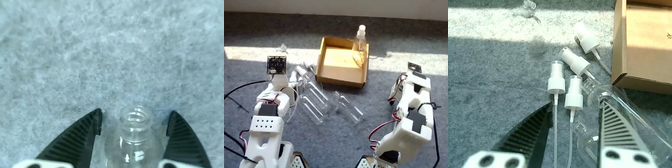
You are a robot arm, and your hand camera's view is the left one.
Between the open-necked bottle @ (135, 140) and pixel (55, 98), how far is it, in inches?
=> Somewhere around 2.5 in.
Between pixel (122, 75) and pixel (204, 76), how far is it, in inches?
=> Somewhere around 2.0 in.
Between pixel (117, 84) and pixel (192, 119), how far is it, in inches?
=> Somewhere around 2.4 in.
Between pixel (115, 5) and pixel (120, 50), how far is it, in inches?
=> Somewhere around 0.9 in.
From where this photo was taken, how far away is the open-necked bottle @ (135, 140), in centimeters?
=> Around 11.8 cm.
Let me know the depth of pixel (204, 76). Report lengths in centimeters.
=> I'd say 10.0 cm.
